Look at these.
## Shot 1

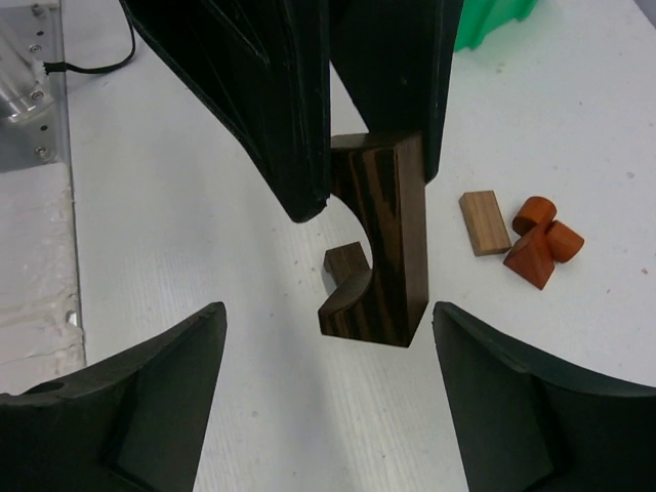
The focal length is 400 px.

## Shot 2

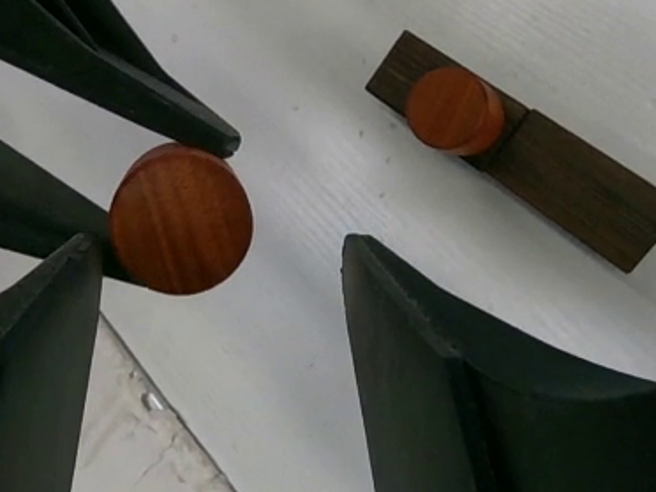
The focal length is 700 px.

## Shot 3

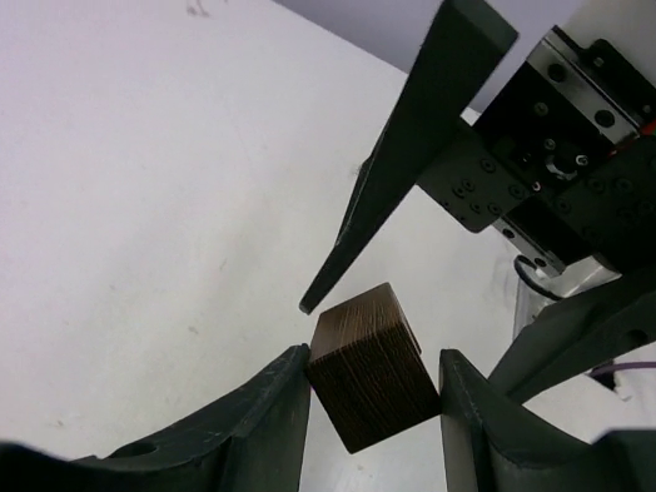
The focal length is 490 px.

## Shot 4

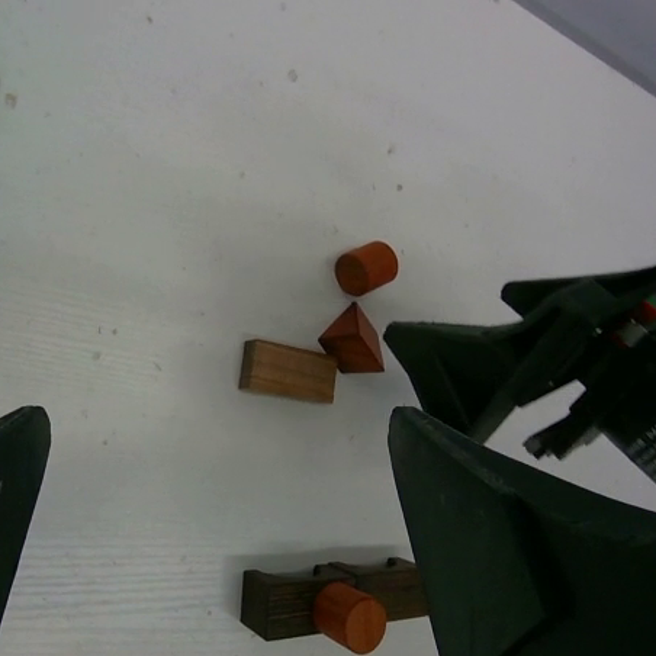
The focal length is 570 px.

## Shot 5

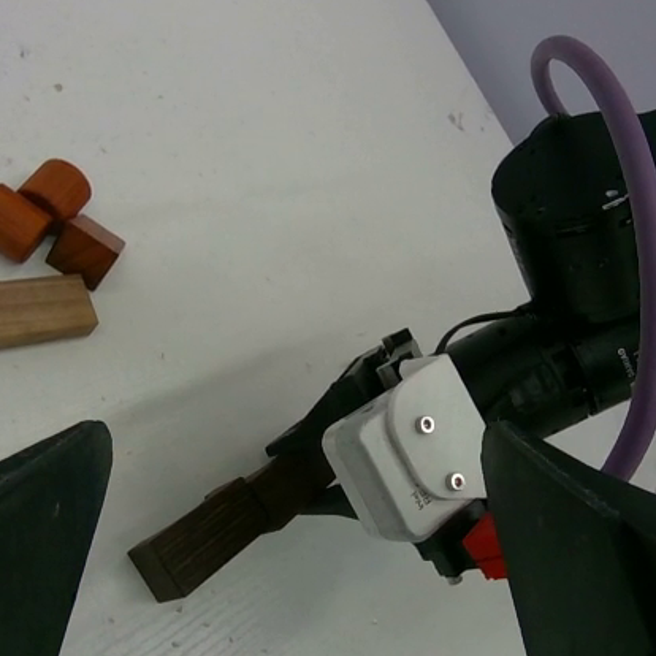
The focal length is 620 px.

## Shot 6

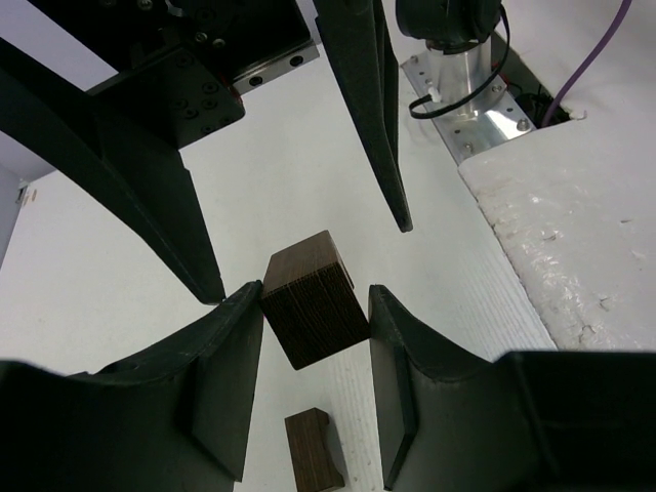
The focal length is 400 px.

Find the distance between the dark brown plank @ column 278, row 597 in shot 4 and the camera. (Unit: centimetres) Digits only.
30.4
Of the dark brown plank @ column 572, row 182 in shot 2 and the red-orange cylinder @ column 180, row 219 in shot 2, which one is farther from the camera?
dark brown plank
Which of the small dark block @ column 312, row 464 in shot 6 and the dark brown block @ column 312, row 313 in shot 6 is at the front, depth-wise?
dark brown block
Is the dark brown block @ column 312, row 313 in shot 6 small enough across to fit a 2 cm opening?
No
